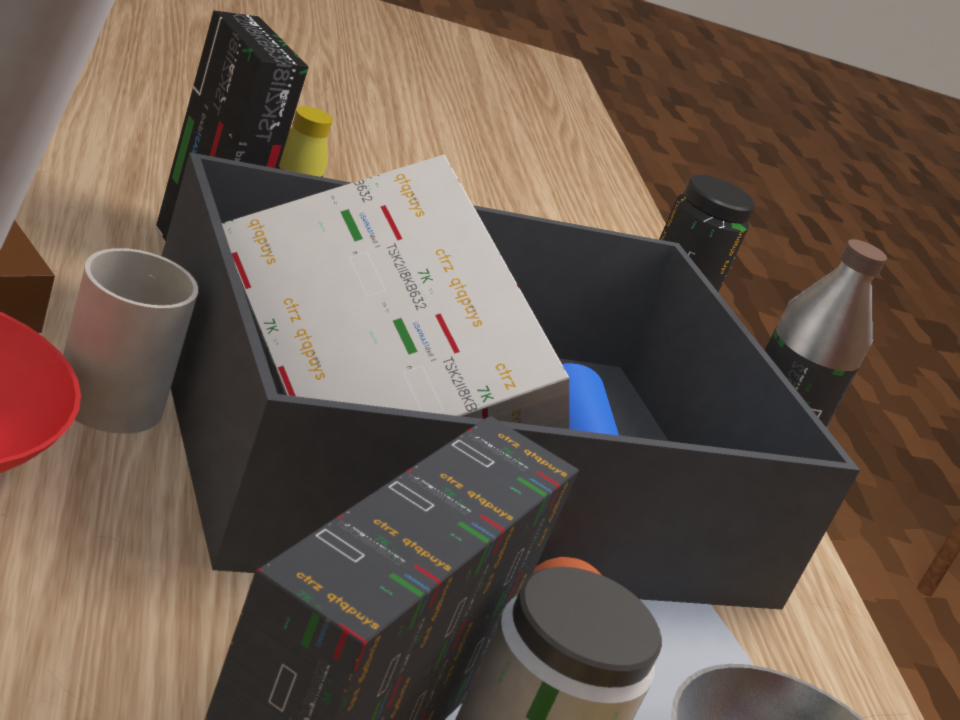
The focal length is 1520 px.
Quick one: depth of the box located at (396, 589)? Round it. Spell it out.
Sixty-six centimetres.
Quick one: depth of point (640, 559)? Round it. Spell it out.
Ninety-seven centimetres.
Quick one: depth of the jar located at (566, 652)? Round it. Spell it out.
Seventy-three centimetres.
